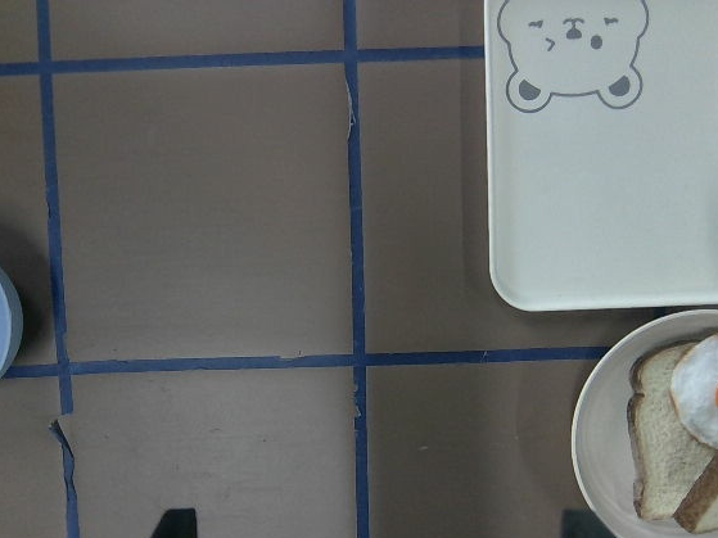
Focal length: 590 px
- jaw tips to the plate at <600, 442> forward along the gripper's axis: 31.0 centimeters
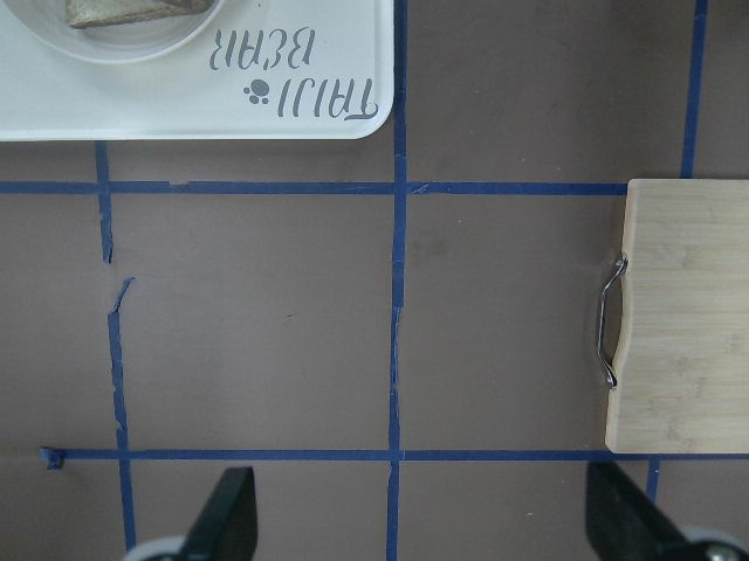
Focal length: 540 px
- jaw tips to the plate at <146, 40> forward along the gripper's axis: 28.7 centimeters
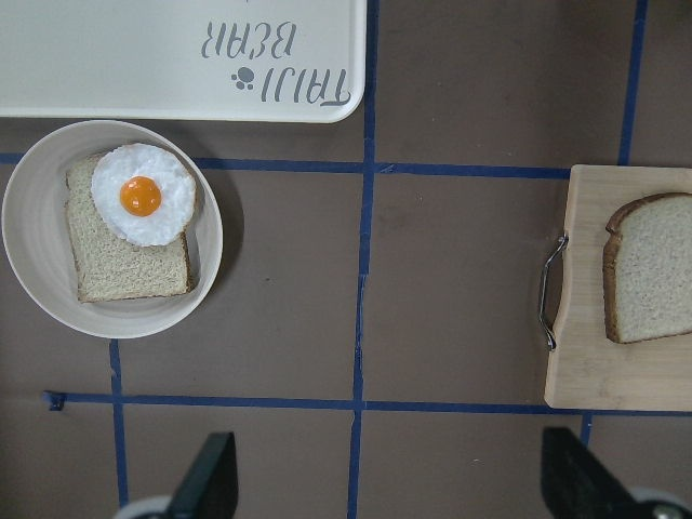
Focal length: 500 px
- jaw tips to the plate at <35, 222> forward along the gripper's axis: 31.3 centimeters
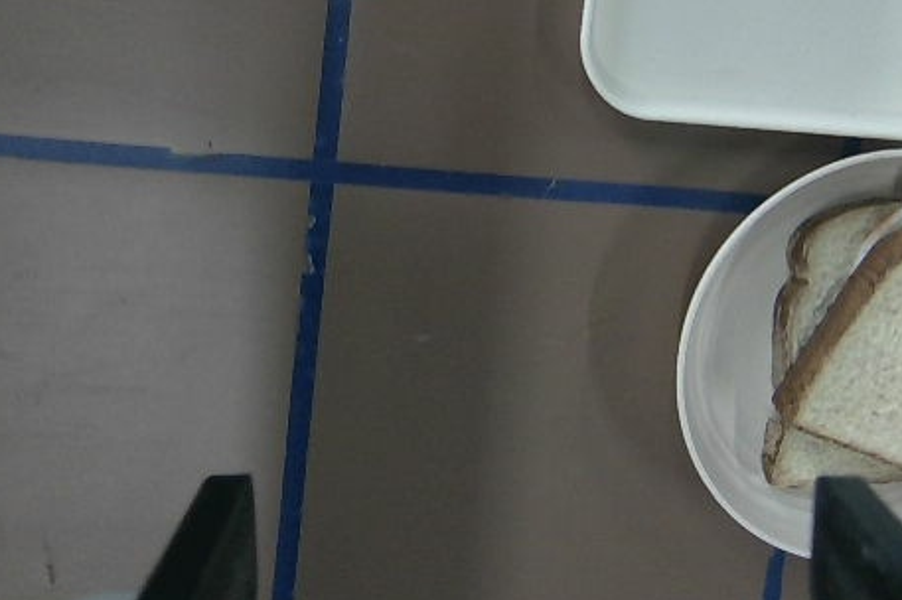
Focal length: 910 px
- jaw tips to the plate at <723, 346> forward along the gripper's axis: 24.2 centimeters
